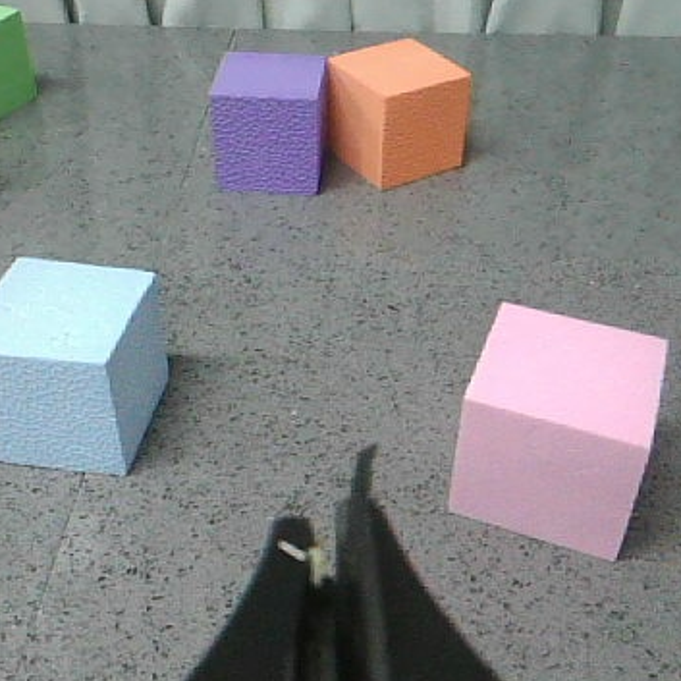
> Does the end effector need a leftward or rightward shift to align with the purple cube?
A) right
B) left
B) left
> From the fingertips, how far forward (along the gripper axis) is the purple cube?
A) 42.6 centimeters
B) 30.0 centimeters
C) 85.8 centimeters
D) 60.4 centimeters
A) 42.6 centimeters
